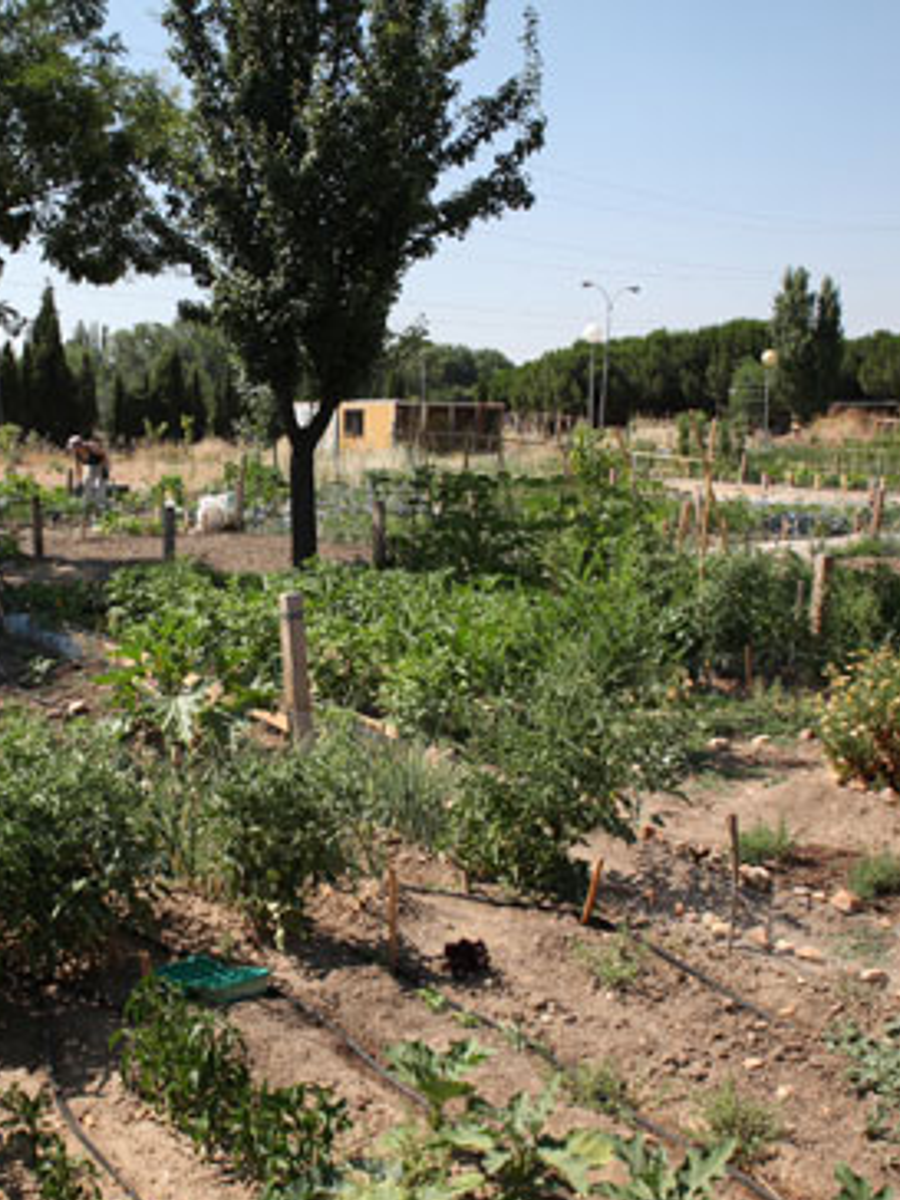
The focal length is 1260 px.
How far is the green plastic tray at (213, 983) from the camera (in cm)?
393.4
